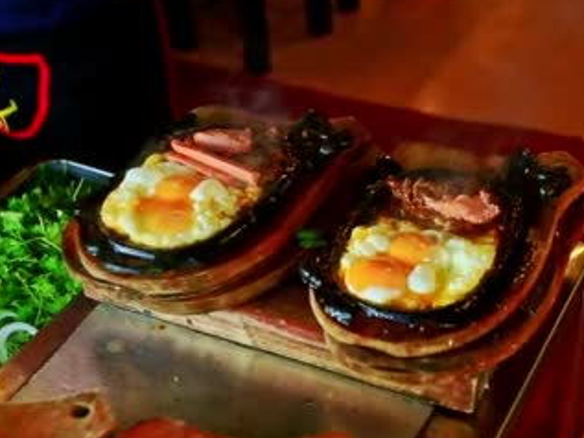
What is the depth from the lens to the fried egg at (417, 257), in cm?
89.5
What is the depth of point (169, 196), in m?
0.968
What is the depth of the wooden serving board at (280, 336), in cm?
95.1
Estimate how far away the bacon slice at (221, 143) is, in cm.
103.6
